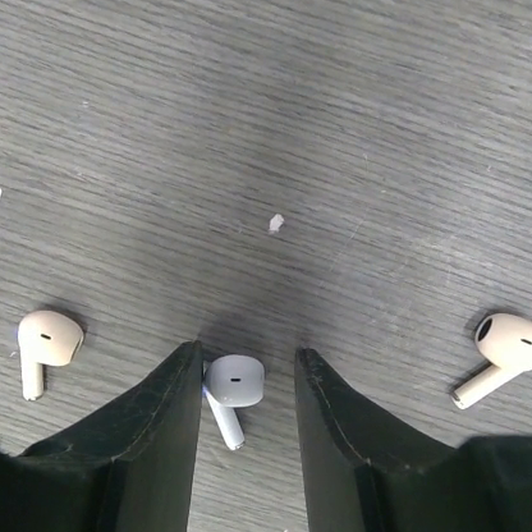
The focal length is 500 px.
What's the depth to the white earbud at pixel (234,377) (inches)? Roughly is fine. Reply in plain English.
Estimated at 6 inches.

